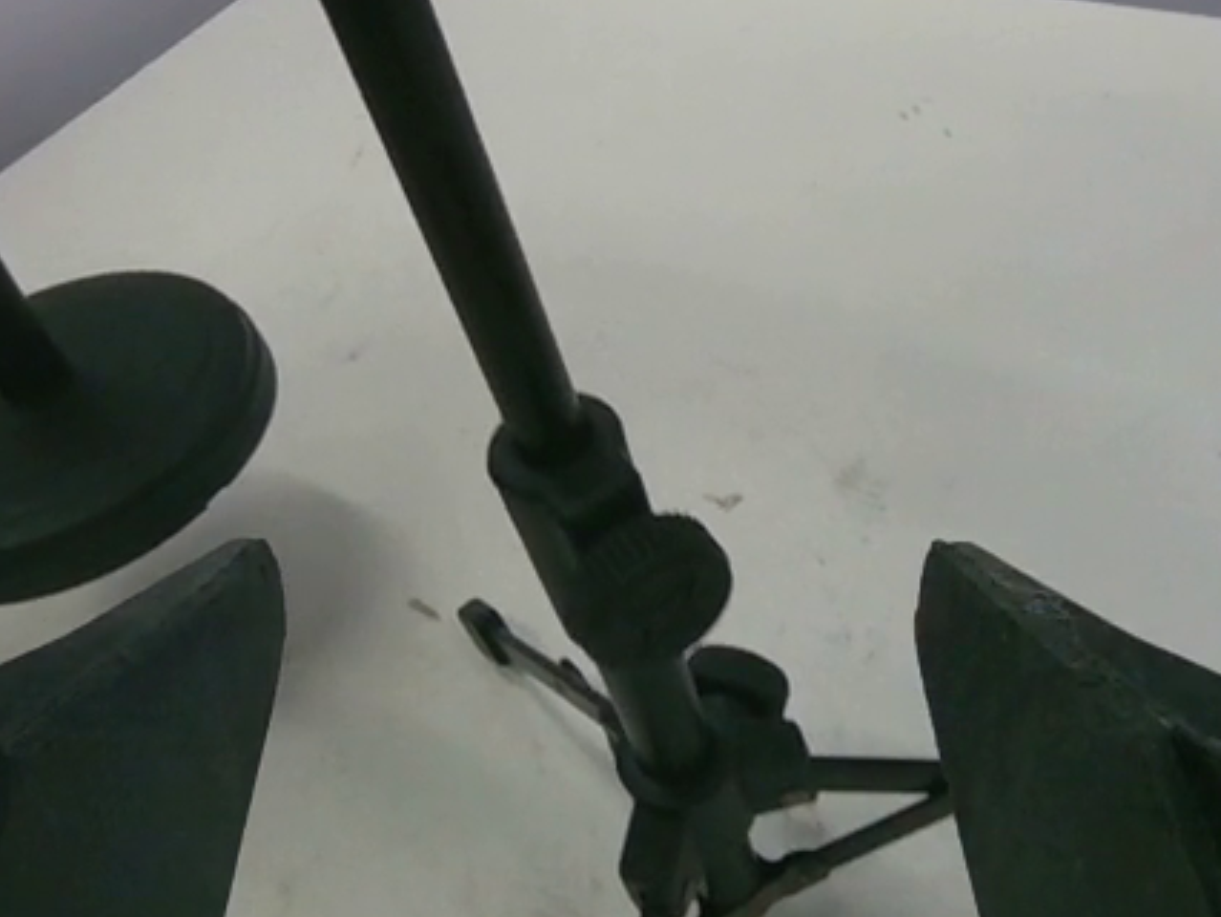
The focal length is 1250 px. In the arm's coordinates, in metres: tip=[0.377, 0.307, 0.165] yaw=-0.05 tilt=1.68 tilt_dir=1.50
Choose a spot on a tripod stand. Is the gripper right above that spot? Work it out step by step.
Tripod stand: at (720, 766)
Going straight down, the gripper lands at: (618, 616)
Gap right in the image ≈ 0.002 m
Gap up in the image ≈ 0.022 m, after correcting for the viewing angle (in raw pixels, the point is below the landing spot)
Image right, in the arm's axes = (cos(yaw), sin(yaw)) = (cos(-0.05), sin(-0.05)) = (0.999, -0.050)
Image up, in the arm's axes = (-sin(yaw), cos(yaw)) = (0.050, 0.999)
Move = gap right * image right + gap up * image up = 0.002 * (0.999, -0.050) + 0.022 * (0.050, 0.999) = (0.003, 0.022) m
Target = tip + move = (0.377, 0.307) + (0.003, 0.022) = (0.380, 0.329) m
Length of the move = sqrt(0.003^2 + 0.022^2) = 0.022 m
Lined up (within 0.02 m)? 0.022 >= 0.02, so no
